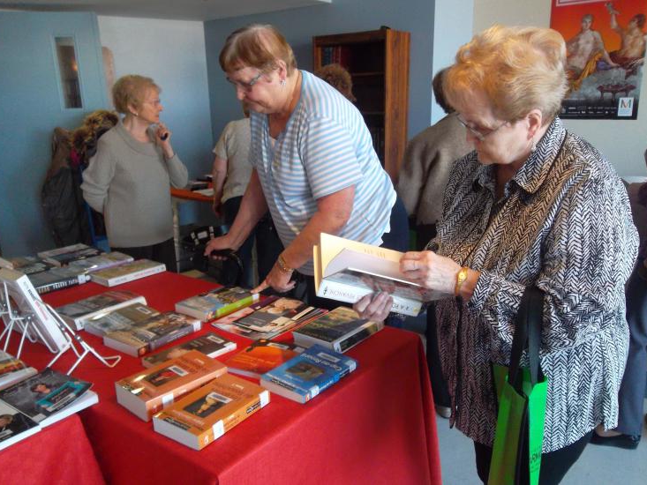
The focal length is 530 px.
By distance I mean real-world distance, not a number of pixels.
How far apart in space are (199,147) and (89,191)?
9.80ft

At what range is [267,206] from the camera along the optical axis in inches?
80.4

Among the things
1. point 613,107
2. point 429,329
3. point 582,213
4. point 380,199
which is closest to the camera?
point 582,213

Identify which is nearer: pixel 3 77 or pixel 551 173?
pixel 551 173

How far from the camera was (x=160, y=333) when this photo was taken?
4.57ft

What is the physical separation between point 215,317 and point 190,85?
14.1ft

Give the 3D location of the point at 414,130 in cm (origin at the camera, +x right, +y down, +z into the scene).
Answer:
(73, -91, 424)

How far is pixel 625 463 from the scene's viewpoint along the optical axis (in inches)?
80.0

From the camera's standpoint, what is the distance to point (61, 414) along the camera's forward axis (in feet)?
3.43

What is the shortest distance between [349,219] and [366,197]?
0.17 metres

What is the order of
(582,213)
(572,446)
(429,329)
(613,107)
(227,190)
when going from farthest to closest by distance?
1. (613,107)
2. (227,190)
3. (429,329)
4. (572,446)
5. (582,213)

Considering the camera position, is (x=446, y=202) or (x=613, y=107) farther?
(x=613, y=107)

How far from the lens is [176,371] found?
1157mm

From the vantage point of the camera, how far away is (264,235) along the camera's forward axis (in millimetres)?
2401

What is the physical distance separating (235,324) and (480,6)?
4.17 metres

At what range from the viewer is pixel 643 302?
2.09 m

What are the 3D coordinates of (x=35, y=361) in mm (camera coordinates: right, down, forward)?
(-719, 299, 1321)

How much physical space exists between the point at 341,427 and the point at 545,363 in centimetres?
45

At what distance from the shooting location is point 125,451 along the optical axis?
1040mm

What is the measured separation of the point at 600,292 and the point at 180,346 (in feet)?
3.12

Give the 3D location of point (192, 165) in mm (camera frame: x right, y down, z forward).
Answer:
(-1334, -789, 5384)

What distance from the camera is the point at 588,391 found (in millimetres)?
1068

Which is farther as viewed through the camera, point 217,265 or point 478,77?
point 217,265
